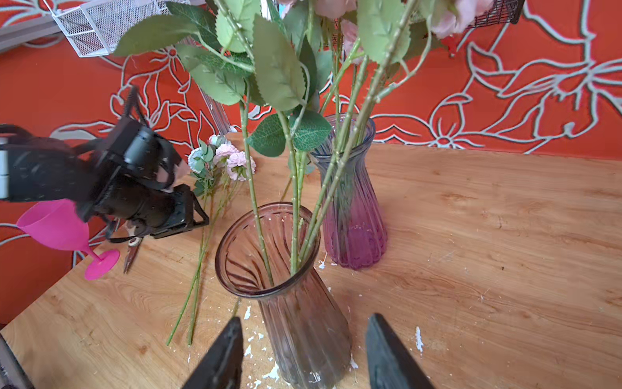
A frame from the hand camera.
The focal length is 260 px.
Q: What is the Euclidean distance between the goblet near (60, 225) and the spot at (111, 272)?
A: The Euclidean distance from the goblet near (60, 225) to the spot at (111, 272) measures 13.5 cm.
Q: Can you measure the purple vase near (351, 214) to the spot at (346, 267)?
A: A straight line from the purple vase near (351, 214) to the spot at (346, 267) would be 10.5 cm long.
Q: Please estimate how far the spot at (531, 30) lies from the spot at (387, 141).
A: The segment joining the spot at (531, 30) and the spot at (387, 141) has a length of 33.7 cm.
Q: camera to the goblet near (60, 225) longer than camera to the purple vase near (351, 214)? True or false?
A: True
Q: Based on this photo, what's the distance between the spot at (349, 299) and the spot at (78, 372)?
A: The real-world distance between the spot at (349, 299) and the spot at (78, 372) is approximately 44.3 cm.
